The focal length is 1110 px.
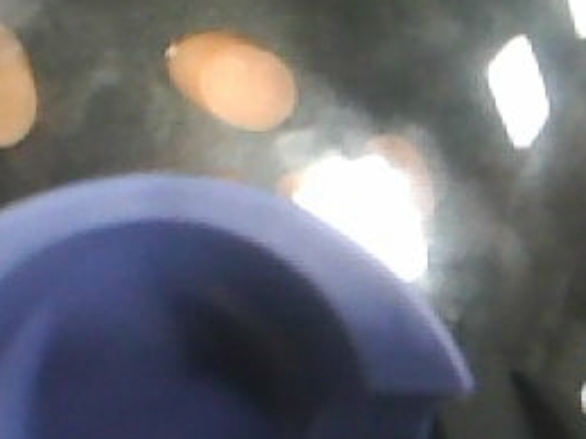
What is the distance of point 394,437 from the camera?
98 mm

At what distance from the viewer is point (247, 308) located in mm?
94

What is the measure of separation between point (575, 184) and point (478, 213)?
2.0 cm

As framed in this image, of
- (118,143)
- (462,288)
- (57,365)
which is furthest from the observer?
(462,288)

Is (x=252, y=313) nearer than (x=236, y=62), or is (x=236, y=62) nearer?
(x=252, y=313)

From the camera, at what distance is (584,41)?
0.222 metres

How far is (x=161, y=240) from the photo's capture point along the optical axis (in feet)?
0.289

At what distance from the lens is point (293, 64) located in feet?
0.731

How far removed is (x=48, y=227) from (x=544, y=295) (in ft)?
0.548

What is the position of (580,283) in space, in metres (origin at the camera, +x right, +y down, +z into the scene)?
(0.056, 0.013, 0.231)

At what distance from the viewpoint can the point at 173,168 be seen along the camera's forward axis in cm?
22.2

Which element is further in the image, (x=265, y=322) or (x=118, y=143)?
(x=118, y=143)

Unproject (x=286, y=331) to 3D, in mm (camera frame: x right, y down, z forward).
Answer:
(-1, 9, 93)

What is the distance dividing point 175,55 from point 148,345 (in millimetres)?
131

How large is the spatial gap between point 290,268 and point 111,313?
0.052 ft

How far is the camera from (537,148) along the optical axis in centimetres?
23.7

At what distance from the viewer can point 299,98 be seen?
0.225m

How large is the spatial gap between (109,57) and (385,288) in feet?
0.446

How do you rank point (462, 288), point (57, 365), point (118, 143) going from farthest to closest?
point (462, 288), point (118, 143), point (57, 365)

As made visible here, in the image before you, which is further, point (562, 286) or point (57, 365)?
point (562, 286)

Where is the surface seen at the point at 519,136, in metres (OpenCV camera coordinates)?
(0.046, -0.017, 0.237)

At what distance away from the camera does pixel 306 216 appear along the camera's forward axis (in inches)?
3.51

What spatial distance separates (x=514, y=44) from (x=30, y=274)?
165 mm
